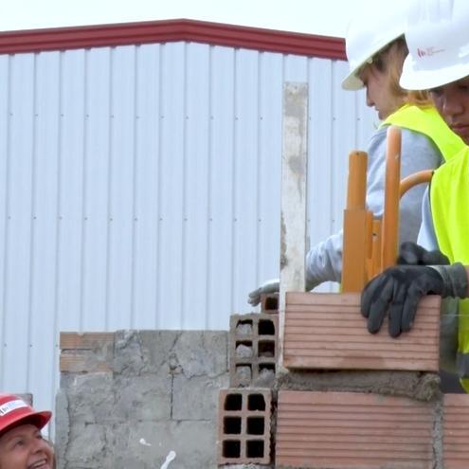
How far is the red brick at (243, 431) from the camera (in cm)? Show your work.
Endpoints: (246, 387), (246, 465)
Real size ≈ 16.3 cm
Size in pixels = 465 − 387 = 78 px
Focal length ≈ 1530 px
Depth = focal length × real size / size in pixels = 1530 × 16.3 / 78 = 319.7 cm
